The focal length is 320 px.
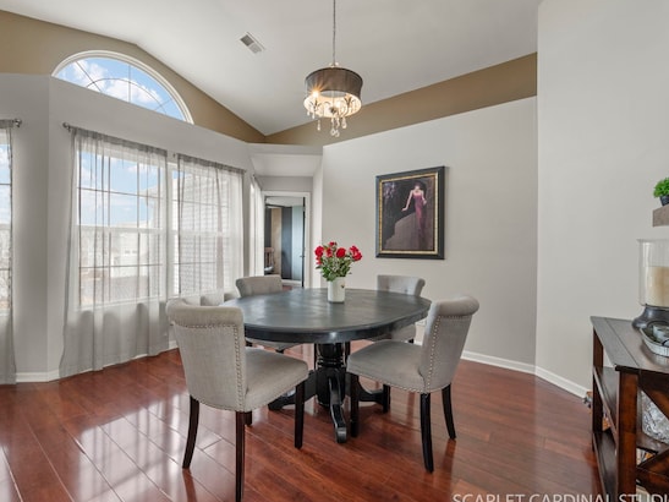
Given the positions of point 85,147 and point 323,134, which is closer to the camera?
point 85,147

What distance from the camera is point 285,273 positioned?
8.89m

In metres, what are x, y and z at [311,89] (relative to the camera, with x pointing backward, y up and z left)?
(-2.35, 1.17, 0.18)

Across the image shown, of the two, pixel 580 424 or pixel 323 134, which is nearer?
pixel 580 424

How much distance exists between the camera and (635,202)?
7.98 ft

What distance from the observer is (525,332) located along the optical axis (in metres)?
3.33

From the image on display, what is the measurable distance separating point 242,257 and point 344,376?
2.80m

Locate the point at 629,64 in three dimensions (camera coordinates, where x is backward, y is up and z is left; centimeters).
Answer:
(-247, 133, -208)

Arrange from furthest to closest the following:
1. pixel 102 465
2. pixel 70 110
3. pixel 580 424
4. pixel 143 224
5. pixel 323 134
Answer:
1. pixel 323 134
2. pixel 143 224
3. pixel 70 110
4. pixel 580 424
5. pixel 102 465

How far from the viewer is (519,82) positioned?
12.7 ft

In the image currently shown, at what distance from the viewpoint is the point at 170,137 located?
3643 millimetres

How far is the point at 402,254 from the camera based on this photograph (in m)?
4.03

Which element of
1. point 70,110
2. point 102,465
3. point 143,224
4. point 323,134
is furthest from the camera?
point 323,134

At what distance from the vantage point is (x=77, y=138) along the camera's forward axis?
2859 mm

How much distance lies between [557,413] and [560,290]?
1018 mm

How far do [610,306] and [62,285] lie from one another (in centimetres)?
457

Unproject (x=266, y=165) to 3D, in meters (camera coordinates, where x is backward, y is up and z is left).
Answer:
(-4.99, 1.33, 1.09)

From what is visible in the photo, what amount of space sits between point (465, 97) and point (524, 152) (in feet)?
4.40

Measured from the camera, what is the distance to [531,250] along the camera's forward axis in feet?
10.9

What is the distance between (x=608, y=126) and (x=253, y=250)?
172 inches

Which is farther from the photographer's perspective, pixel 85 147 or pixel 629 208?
pixel 85 147

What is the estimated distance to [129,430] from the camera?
79.4 inches

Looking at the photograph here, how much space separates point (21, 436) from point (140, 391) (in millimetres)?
778
